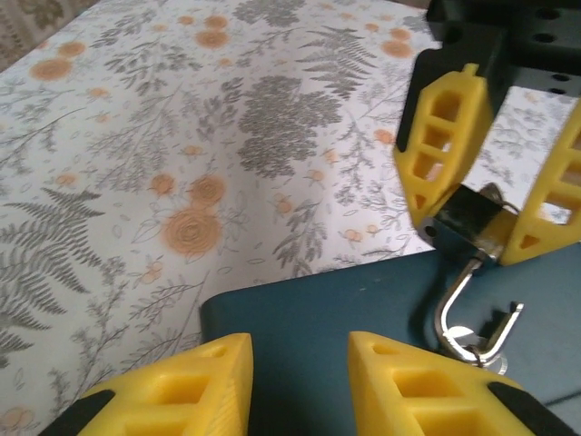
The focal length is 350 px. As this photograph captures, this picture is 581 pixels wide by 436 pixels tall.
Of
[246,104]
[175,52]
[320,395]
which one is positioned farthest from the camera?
[175,52]

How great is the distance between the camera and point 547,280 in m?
0.136

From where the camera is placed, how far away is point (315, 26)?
0.477 metres

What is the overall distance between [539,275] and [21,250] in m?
0.321

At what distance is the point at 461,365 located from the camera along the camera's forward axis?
7.1 centimetres

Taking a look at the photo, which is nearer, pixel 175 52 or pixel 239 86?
pixel 239 86

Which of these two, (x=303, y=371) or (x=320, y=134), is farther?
(x=320, y=134)

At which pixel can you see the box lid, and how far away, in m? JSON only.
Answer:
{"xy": [345, 309], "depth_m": 0.123}

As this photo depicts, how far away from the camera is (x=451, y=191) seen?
0.138m

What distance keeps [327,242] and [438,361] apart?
0.702ft

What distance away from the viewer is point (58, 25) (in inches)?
17.01

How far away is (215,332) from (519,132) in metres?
0.408

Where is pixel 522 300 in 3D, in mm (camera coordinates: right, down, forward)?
(85, 30, 131)

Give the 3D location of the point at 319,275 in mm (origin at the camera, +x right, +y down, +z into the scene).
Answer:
(9, 21, 130)

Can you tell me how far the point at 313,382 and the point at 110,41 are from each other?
18.27 inches

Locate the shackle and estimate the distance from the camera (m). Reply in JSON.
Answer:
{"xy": [441, 317], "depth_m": 0.118}

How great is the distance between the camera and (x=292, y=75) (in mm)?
409

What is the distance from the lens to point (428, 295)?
0.423 feet

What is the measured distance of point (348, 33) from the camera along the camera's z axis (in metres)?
0.475
